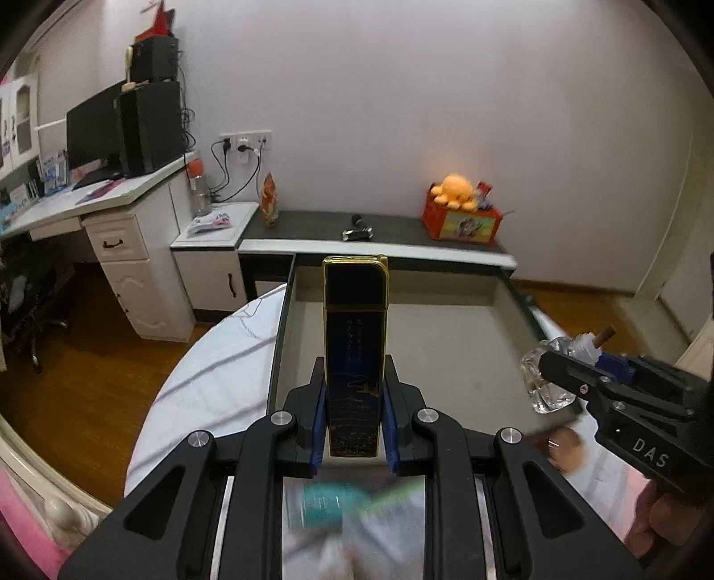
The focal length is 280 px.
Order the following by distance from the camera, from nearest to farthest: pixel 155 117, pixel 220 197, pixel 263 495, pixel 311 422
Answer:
pixel 263 495
pixel 311 422
pixel 155 117
pixel 220 197

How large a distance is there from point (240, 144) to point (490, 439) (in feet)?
4.292

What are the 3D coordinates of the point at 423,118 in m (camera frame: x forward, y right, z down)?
(1.000, 0.322, -0.768)

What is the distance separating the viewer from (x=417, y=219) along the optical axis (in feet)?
4.242

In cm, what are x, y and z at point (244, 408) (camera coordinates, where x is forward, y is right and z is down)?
(22.3, -9.7, 10.5)

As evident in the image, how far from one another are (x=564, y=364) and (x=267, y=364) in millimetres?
254

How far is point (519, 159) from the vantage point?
1.093m

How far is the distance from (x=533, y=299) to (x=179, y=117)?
2.218 meters

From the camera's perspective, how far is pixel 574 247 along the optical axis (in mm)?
1430

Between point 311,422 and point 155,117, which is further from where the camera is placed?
point 155,117

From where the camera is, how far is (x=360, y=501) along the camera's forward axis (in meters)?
0.145

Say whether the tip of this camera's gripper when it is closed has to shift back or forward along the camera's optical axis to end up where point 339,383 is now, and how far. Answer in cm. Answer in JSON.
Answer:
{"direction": "back", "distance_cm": 3.9}

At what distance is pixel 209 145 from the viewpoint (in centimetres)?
101.7

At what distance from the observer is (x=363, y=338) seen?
0.287 ft

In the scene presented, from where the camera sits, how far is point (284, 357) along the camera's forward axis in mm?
238

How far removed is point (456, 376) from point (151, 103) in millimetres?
1222

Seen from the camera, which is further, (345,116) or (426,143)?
(426,143)

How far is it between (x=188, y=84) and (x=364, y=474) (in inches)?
56.71

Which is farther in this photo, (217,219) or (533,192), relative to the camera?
(533,192)

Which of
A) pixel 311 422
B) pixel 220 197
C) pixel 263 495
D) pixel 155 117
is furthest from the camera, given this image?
pixel 220 197

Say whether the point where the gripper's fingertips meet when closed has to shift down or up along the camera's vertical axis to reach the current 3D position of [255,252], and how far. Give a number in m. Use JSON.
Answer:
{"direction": "up", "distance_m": 0.190}

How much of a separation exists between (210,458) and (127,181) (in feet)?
3.721

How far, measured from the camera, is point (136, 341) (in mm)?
1053

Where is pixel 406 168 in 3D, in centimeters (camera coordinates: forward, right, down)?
(115.8, 26.0, -57.6)

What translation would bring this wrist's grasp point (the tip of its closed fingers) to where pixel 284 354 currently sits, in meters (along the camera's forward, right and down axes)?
(0.105, -0.058, 0.018)

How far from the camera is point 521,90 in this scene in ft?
2.780

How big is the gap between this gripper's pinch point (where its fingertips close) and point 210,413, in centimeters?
17.0
